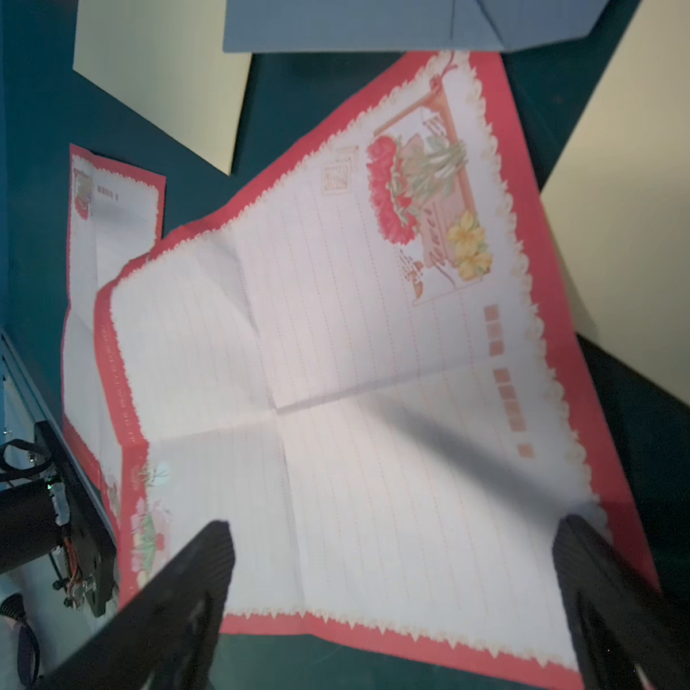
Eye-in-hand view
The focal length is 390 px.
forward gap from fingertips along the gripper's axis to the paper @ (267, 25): 0.10 metres
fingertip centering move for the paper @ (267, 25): left: 0.04 metres and up: 0.12 metres
